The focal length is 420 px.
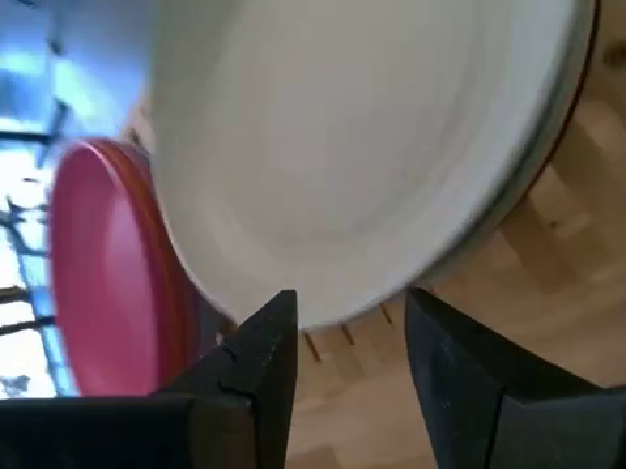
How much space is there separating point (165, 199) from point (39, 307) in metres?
3.375

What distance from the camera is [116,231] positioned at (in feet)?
1.002

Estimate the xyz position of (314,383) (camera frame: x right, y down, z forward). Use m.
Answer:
(0.001, 0.165, 0.467)

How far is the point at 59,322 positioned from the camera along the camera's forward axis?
13.39 inches

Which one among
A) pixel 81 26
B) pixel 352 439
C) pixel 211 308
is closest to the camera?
pixel 211 308

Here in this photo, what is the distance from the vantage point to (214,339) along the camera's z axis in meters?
0.243

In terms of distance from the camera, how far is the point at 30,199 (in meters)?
3.288

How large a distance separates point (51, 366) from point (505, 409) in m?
3.669

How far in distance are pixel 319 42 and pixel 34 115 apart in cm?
375.1

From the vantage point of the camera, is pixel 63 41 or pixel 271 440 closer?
pixel 271 440

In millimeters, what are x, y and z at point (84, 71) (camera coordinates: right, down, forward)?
(-1426, -1018, 2616)

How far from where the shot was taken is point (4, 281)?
9.583ft

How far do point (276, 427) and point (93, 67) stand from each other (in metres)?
2.986

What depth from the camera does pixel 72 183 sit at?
0.303 m

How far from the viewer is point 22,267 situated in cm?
305.2

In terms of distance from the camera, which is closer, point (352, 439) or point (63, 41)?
point (352, 439)

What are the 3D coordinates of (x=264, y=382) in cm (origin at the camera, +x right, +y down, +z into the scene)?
(-0.7, 2.2, 6.2)

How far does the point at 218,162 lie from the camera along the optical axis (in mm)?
218

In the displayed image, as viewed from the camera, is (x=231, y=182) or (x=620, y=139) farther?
(x=231, y=182)

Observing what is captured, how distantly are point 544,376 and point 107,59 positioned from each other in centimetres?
283.8

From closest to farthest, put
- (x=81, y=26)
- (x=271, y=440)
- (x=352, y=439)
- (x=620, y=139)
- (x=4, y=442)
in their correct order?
1. (x=4, y=442)
2. (x=271, y=440)
3. (x=620, y=139)
4. (x=352, y=439)
5. (x=81, y=26)

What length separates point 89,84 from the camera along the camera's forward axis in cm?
259.4

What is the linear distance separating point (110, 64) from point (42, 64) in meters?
1.025
